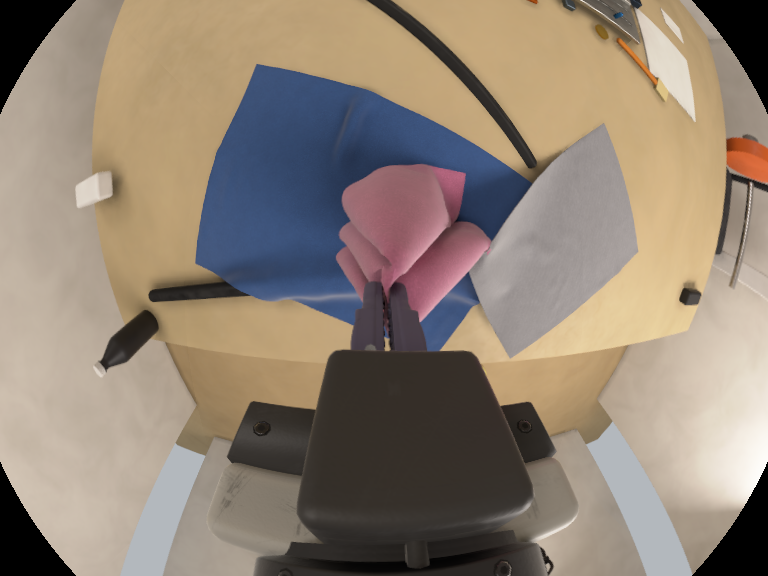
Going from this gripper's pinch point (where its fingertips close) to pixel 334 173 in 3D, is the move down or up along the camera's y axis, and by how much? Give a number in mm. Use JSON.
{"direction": "up", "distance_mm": 178}

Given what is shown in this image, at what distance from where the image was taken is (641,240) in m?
0.403

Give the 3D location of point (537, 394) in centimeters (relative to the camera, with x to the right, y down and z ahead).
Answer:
(123.4, 85.6, 166.1)

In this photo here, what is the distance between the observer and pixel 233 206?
36.8 cm

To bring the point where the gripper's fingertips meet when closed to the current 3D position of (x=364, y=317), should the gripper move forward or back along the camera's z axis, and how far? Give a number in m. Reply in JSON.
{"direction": "back", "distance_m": 0.046}

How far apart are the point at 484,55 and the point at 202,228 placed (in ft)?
1.907

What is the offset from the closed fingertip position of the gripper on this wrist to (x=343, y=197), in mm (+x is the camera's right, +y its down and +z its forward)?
(-47, -108, 110)

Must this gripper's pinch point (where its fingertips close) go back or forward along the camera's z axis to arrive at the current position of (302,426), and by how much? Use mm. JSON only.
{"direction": "back", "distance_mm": 115}

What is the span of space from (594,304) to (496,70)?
0.554m

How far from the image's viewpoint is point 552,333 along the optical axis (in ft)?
1.644

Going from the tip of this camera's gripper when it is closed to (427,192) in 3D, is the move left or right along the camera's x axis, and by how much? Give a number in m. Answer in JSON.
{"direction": "right", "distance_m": 0.047}

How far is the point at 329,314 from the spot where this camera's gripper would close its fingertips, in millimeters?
311

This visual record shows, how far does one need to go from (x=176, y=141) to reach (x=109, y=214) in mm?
304

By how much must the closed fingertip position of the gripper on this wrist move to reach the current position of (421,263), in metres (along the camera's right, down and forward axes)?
(0.031, -0.024, 0.039)

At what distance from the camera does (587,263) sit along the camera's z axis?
16.84 inches

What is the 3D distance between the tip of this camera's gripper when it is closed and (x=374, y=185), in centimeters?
13.3

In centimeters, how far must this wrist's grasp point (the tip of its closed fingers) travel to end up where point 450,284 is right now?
8.7

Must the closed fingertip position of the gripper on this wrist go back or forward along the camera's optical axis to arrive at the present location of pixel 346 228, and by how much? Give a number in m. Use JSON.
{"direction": "forward", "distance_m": 0.140}

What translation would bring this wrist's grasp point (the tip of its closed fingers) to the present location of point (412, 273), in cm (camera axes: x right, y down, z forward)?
(2.1, -1.5, 2.6)

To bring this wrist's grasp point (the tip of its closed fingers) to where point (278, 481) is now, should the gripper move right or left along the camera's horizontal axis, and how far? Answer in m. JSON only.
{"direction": "left", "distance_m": 0.022}
